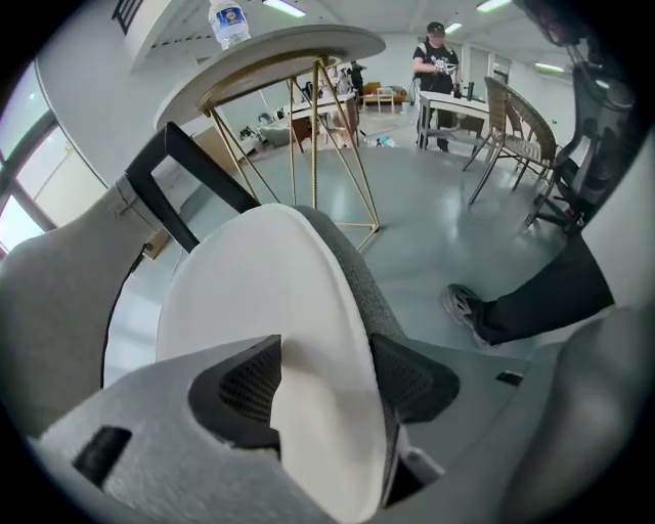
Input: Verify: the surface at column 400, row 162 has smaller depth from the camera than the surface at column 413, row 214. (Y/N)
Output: N
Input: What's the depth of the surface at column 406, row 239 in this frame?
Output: 26.0 inches
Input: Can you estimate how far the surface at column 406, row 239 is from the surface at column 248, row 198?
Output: 25.9 inches
